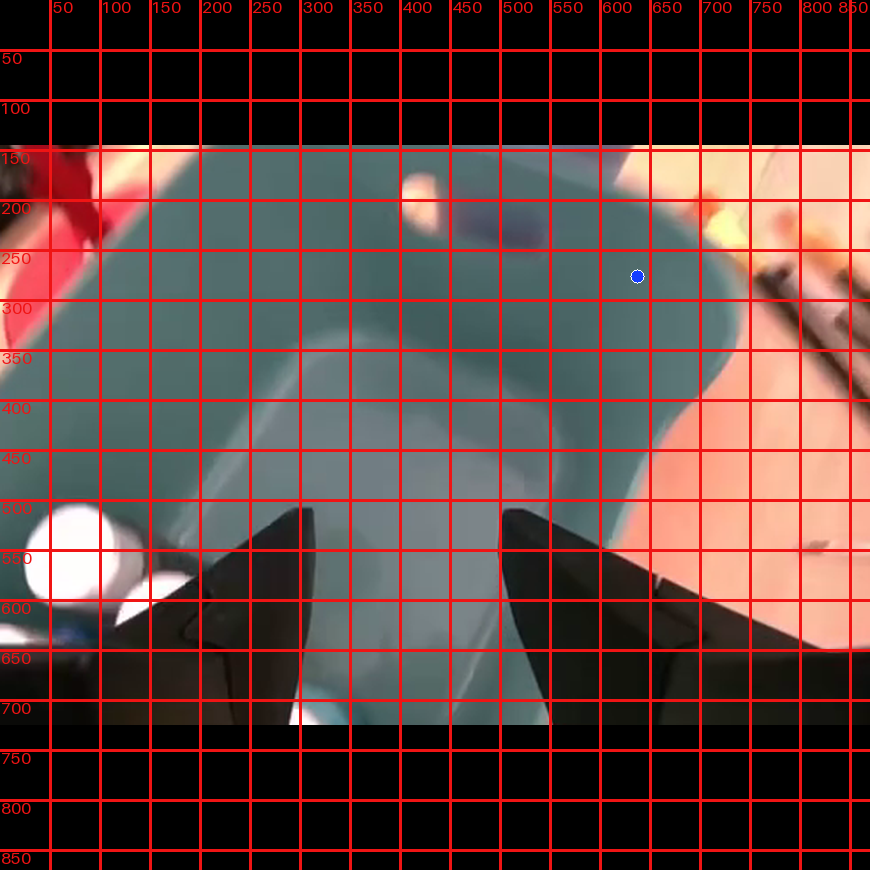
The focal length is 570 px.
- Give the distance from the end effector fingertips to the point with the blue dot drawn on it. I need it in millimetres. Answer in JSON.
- {"estimate_mm": 133}
